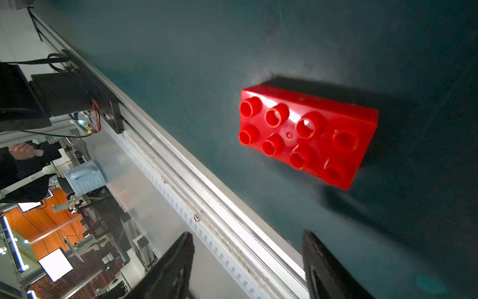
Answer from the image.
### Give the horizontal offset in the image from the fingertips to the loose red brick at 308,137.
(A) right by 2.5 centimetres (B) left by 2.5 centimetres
(A) right by 2.5 centimetres

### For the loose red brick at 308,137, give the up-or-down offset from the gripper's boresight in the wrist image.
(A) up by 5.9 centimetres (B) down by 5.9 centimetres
(A) up by 5.9 centimetres

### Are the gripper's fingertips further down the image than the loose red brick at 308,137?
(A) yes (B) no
(A) yes

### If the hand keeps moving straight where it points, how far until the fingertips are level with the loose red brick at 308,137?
0.7 centimetres.

